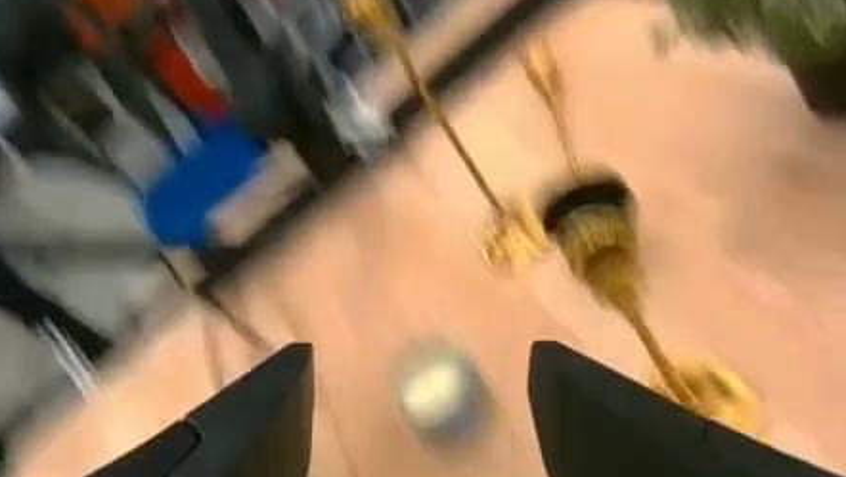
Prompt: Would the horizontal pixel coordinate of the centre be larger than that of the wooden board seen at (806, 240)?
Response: No

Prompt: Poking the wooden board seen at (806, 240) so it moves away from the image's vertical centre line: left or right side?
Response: Left

